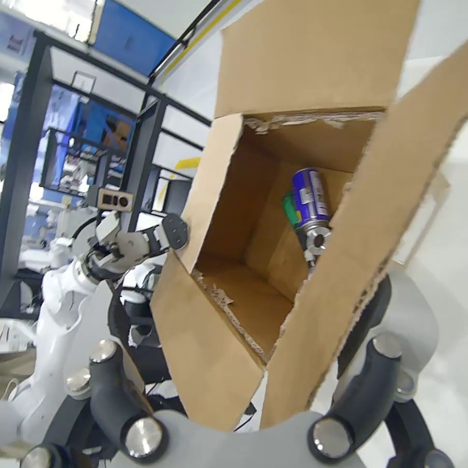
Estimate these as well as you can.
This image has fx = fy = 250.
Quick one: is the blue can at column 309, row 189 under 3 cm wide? no
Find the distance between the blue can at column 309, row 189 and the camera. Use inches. About 14.8 in.
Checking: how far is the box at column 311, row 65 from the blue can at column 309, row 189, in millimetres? Around 178 mm.
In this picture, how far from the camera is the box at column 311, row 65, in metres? It's 0.217 m away.
